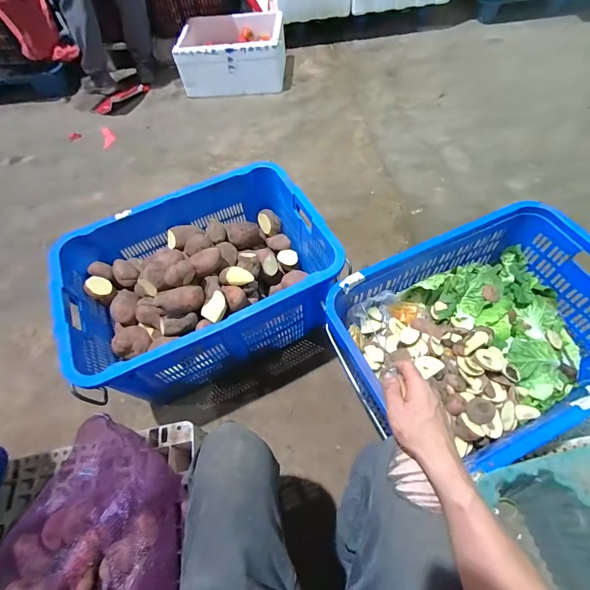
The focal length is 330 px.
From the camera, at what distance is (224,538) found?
1.349ft

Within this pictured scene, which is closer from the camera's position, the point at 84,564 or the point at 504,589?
the point at 504,589

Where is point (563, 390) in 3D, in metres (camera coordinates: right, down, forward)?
(0.656, 0.232, 0.806)

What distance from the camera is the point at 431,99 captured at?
168.7cm

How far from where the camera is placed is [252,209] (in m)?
1.07

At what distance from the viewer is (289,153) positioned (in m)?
1.54

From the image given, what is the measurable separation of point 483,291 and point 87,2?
2.18m

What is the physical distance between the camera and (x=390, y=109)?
1.64 metres

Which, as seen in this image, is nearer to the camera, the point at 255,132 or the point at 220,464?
the point at 220,464

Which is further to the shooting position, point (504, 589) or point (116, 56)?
point (116, 56)

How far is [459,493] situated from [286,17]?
7.899ft

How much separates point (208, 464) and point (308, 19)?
7.910ft

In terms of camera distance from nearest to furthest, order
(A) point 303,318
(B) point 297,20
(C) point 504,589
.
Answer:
1. (C) point 504,589
2. (A) point 303,318
3. (B) point 297,20

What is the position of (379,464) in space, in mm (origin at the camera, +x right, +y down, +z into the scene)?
(123, 247, 481)

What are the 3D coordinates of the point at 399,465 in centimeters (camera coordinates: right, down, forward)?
(14.1, 23.0, 44.6)

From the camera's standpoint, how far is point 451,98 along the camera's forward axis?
65.76 inches

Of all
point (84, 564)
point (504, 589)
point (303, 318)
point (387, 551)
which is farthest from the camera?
point (303, 318)

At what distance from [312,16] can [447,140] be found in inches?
47.01

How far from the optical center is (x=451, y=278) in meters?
0.89

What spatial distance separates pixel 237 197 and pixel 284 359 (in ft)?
1.72

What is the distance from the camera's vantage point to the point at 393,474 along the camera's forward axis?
1.465 feet

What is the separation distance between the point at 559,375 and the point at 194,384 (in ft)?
3.12

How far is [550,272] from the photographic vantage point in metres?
0.88
